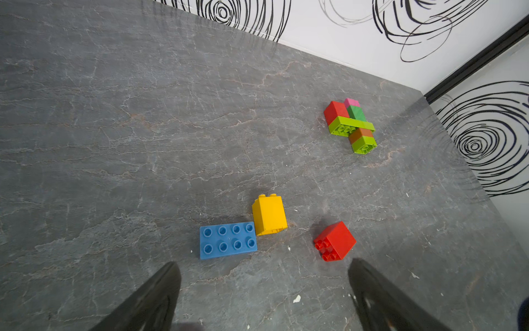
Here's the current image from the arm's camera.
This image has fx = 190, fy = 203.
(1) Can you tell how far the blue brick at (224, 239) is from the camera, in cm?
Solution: 20.8 centimetres
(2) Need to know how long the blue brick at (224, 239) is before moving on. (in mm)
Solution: 63 millimetres
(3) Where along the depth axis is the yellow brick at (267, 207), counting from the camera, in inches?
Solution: 9.1 inches
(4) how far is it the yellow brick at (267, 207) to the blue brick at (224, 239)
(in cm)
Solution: 6.1 centimetres
